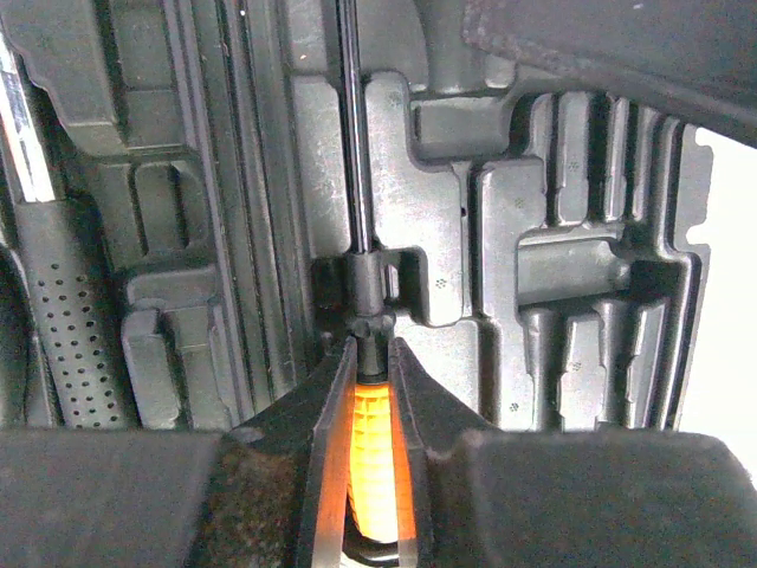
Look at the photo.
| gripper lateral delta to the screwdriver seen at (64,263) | left: 3.3 inches |
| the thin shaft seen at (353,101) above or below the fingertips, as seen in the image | above |
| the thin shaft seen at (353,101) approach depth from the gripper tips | 1.7 inches |
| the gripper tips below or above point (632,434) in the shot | above |
